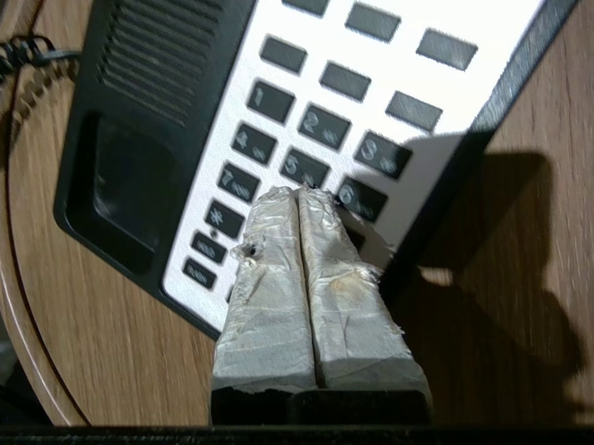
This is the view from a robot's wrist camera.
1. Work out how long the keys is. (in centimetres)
About 1.4cm.
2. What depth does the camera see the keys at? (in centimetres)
About 11.9cm.
